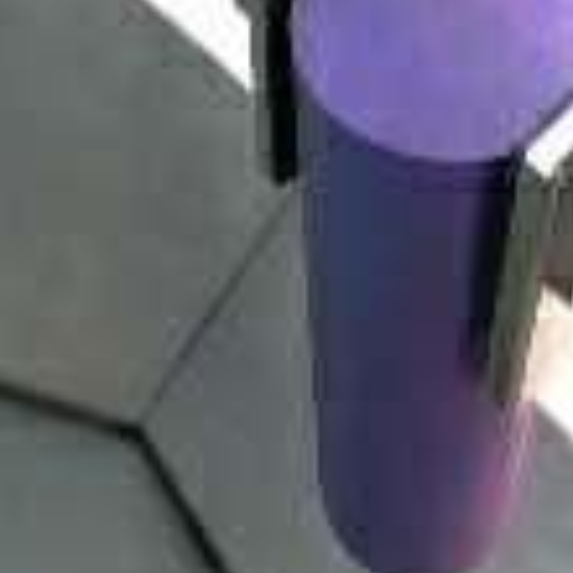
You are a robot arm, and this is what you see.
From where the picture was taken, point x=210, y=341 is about 20.4 inches away.
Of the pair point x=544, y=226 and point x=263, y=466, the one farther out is point x=263, y=466.
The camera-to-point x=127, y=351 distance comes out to 18.8 inches.
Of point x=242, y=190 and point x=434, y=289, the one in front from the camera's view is point x=434, y=289.
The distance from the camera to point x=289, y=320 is 20.6 inches.
